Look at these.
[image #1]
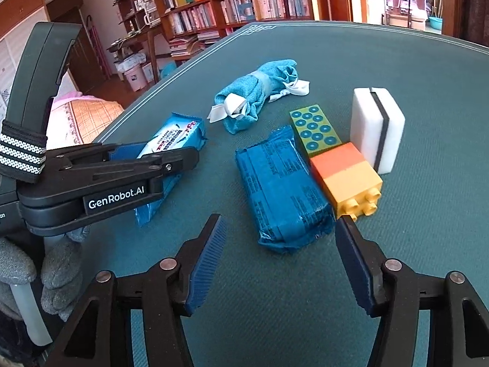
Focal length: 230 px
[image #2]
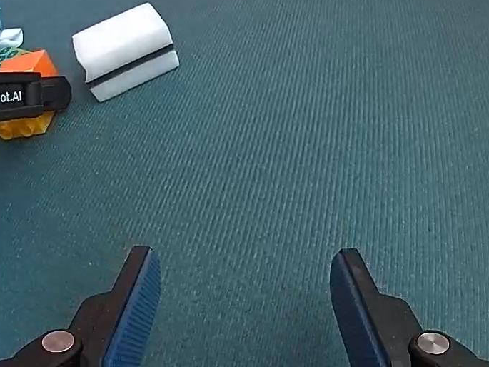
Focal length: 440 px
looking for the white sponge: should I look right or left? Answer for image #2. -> Left.
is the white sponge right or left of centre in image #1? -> Right.
